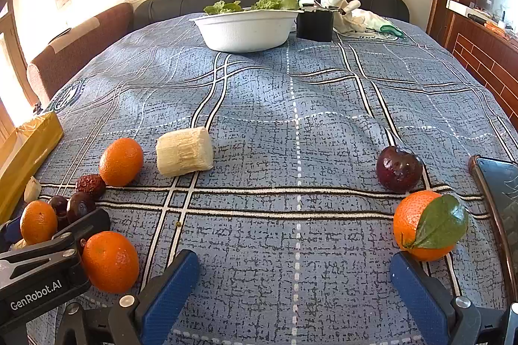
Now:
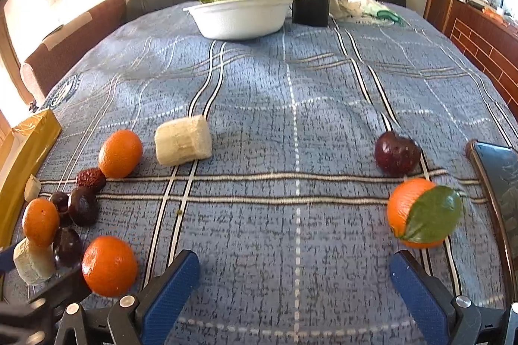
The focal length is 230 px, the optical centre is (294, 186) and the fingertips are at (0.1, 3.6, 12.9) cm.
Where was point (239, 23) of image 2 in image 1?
[244, 35]
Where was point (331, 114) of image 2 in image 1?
[334, 129]
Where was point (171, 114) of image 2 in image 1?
[174, 125]
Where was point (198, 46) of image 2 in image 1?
[202, 57]
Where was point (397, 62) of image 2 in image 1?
[400, 78]
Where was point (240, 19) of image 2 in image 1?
[245, 31]
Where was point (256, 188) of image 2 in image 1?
[256, 202]
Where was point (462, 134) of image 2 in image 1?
[465, 149]
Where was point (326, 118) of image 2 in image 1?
[328, 133]
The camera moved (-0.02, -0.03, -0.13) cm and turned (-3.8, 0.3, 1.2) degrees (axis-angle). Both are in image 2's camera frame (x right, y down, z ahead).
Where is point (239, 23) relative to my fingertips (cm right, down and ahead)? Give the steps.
In image 1: (244, 35)
Lens distortion: too large to triangulate
Depth by eye ≈ 20.9 cm
Right of the camera ≈ -6.4 cm
Down from the camera ≈ -18.7 cm
From the fingertips = (right, down, depth) − fingertips = (-6.4, -18.7, 20.9) − (0.1, 3.6, 12.9) = (-6.5, -22.3, 8.0) cm
Between the fingers? no
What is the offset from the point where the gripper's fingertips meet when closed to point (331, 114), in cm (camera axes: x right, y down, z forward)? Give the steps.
In image 1: (334, 129)
Lens distortion: small
With the camera's turn undone = (334, 129) rotated by (3.8, -0.3, -1.2) degrees = (332, 112)
Shift in y = 112 − 114 = -2 px, too small to triangulate
Depth by eye ≈ 16.3 cm
Right of the camera ≈ 2.7 cm
Down from the camera ≈ -5.3 cm
From the fingertips = (right, down, depth) − fingertips = (2.7, -5.3, 16.3) − (0.1, 3.6, 12.9) = (2.6, -8.9, 3.4) cm
Between the fingers? no
